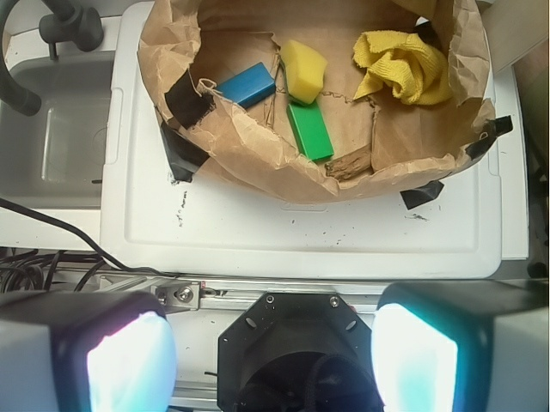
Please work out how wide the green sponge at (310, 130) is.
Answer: 3.1 cm
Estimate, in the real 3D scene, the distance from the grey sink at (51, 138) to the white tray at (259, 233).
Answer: 27.8 cm
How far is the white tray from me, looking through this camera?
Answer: 27.7 cm
